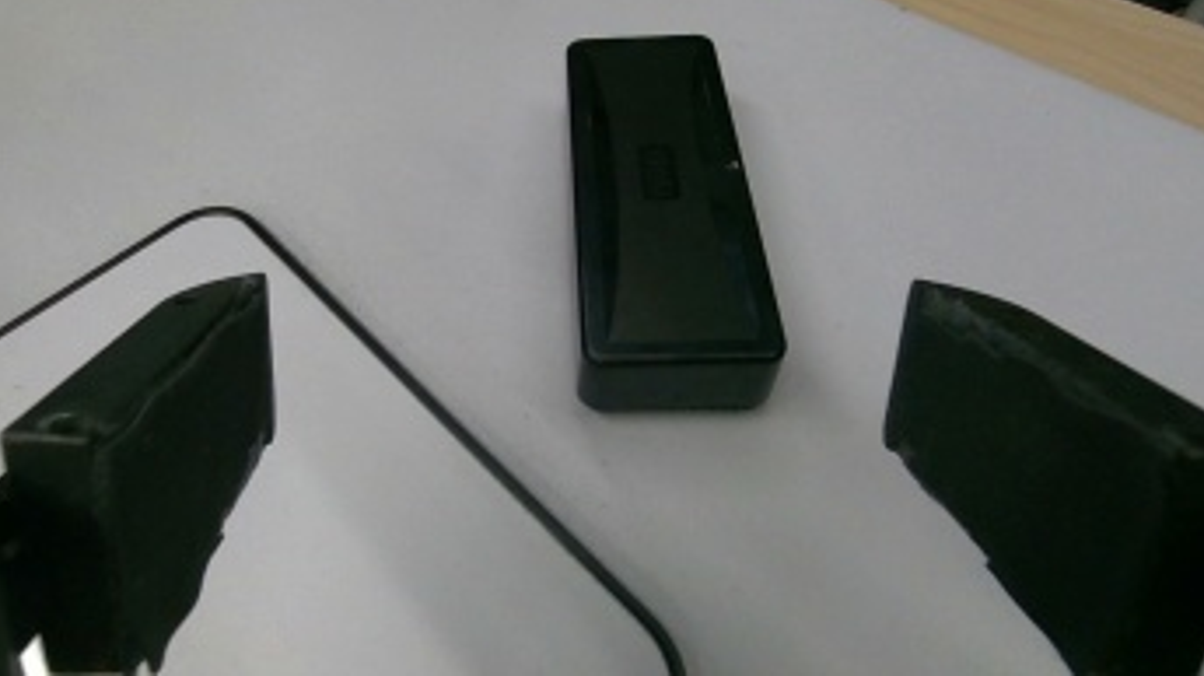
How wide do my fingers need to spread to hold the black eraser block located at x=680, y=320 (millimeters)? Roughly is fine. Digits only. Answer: 48
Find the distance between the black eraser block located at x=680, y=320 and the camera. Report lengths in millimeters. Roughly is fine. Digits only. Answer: 188
